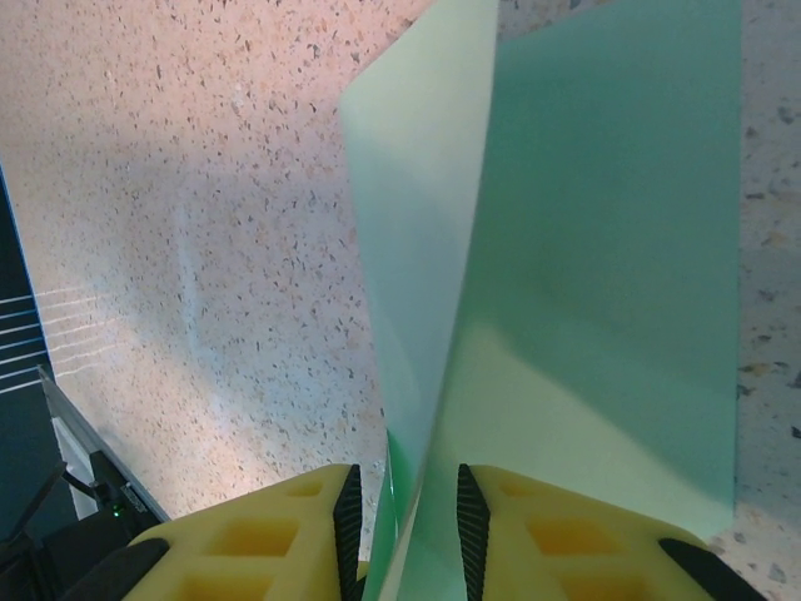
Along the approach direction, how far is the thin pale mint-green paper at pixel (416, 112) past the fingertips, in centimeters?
6.2
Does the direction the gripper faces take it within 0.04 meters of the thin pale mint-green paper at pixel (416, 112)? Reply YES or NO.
NO.
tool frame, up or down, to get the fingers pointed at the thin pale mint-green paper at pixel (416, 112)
up
